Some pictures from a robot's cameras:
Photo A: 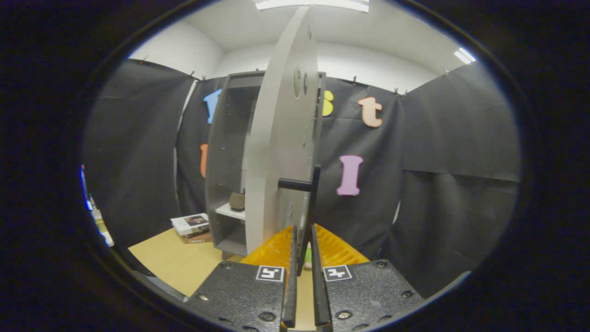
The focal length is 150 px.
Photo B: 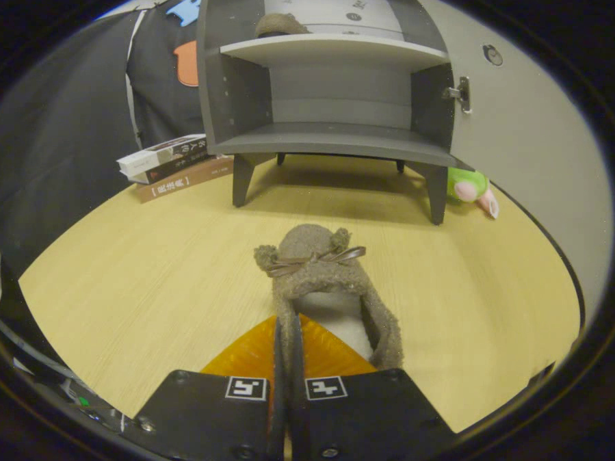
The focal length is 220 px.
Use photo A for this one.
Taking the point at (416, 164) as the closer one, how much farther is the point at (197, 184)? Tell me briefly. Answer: 15.2 cm behind.
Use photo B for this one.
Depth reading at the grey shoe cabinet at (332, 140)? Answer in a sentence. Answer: The grey shoe cabinet at (332, 140) sits about 28.2 cm away.
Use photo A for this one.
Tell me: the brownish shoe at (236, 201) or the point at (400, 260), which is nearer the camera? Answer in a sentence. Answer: The brownish shoe at (236, 201) is closest.
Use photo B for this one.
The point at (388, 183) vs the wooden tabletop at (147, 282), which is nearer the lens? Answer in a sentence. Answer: The wooden tabletop at (147, 282) is closer to the camera.
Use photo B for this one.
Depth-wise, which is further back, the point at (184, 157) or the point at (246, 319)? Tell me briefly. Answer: the point at (184, 157)
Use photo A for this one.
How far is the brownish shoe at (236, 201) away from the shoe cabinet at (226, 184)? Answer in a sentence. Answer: I'd say 12.8 cm.
